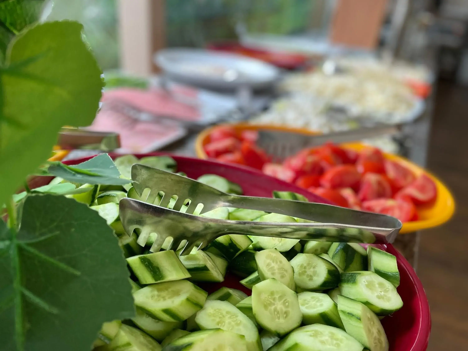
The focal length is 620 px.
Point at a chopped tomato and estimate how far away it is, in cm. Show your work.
Pixel: (391, 208)
Edge pixels: (362, 203), (415, 212)
Size in pixels = √((415 - 362)² + (212 - 203)²) = 54 px
True size ≈ 5.8 cm
Distance = focal length × true size / size in pixels = 620 × 5.8 / 54 = 66.6 cm
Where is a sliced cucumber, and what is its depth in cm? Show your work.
Pixel: (171, 300)
Edge pixels: (135, 301), (205, 299)
Size in pixels = √((205 - 135)² + (301 - 299)²) = 70 px
True size ≈ 4.2 cm
Distance = focal length × true size / size in pixels = 620 × 4.2 / 70 = 37.2 cm
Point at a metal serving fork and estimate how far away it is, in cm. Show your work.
Pixel: (217, 227)
Edge pixels: (119, 204), (397, 230)
Size in pixels = √((397 - 119)² + (230 - 204)²) = 279 px
True size ≈ 18.5 cm
Distance = focal length × true size / size in pixels = 620 × 18.5 / 279 = 41.1 cm
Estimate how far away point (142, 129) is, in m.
0.93
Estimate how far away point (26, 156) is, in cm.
28.1
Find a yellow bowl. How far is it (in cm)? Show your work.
Pixel: (423, 213)
Edge pixels: (206, 128), (453, 209)
Size in pixels = √((453 - 206)² + (209 - 128)²) = 260 px
True size ≈ 29.2 cm
Distance = focal length × true size / size in pixels = 620 × 29.2 / 260 = 69.6 cm
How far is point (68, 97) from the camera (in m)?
0.29
